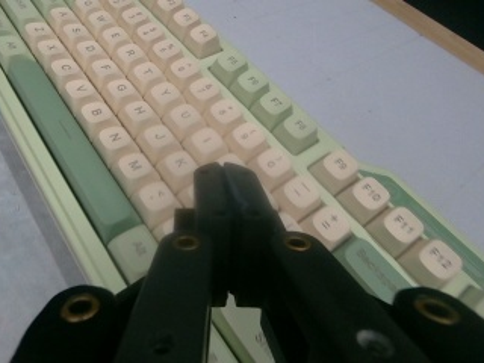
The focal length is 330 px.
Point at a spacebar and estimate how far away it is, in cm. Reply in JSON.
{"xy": [106, 207], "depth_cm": 13.8}
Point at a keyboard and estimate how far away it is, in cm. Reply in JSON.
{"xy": [133, 100], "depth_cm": 17.6}
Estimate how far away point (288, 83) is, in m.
0.250
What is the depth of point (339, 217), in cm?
14.5
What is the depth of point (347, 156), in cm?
16.1
